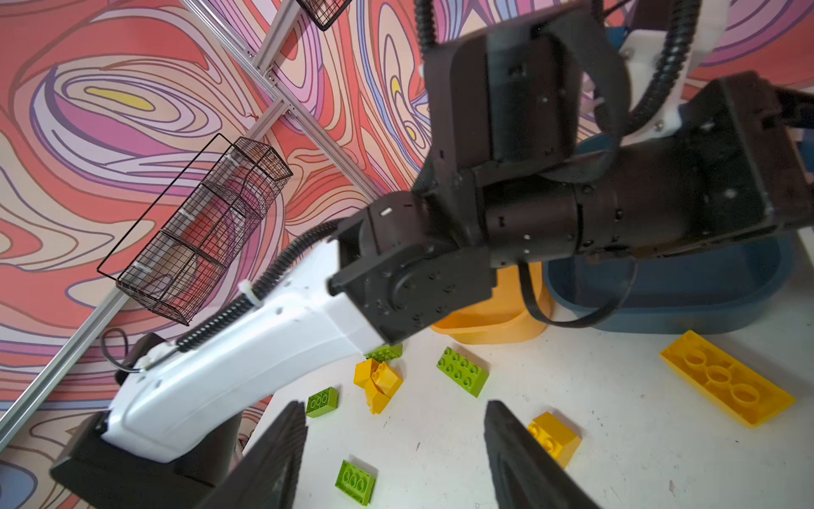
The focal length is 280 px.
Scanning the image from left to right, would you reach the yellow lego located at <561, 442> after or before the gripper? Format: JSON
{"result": "after"}

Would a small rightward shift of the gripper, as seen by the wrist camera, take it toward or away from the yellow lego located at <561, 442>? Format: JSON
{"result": "toward"}

